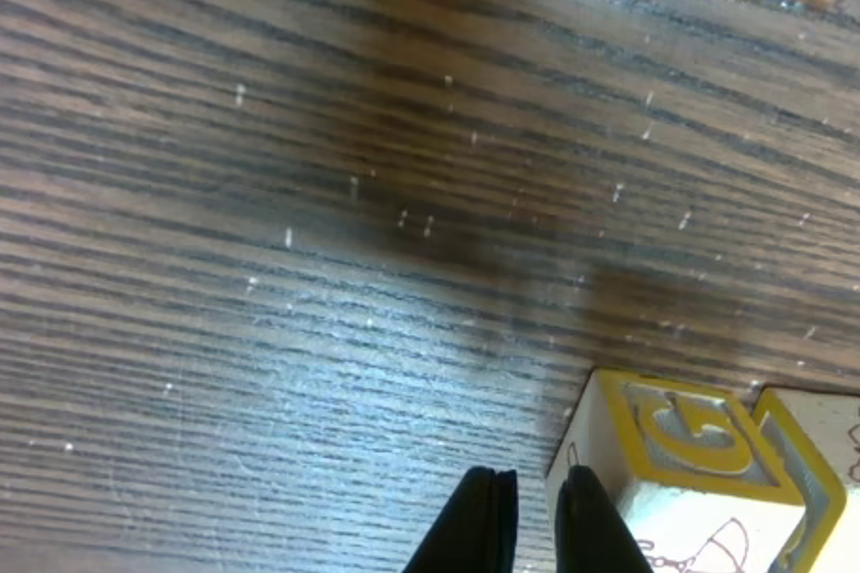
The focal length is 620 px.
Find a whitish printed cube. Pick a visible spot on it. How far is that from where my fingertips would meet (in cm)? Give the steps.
Where the fingertips would meet: pixel (508, 500), depth ≈ 9.5 cm
Whitish printed cube: pixel (666, 440), depth ≈ 10.1 cm
Ahead = object depth - fingertip depth = 10.1 - 9.5 = 0.6 cm
Right of the fingertips ≈ 2.6 cm
Down from the fingertips ≈ -0.8 cm
Total distance = √(ahead² + right² + down²) = √(0.6² + 2.6² + (-0.8)²) = 2.8 cm
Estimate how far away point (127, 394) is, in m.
0.110
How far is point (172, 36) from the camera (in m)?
0.085
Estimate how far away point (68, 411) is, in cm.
11.1
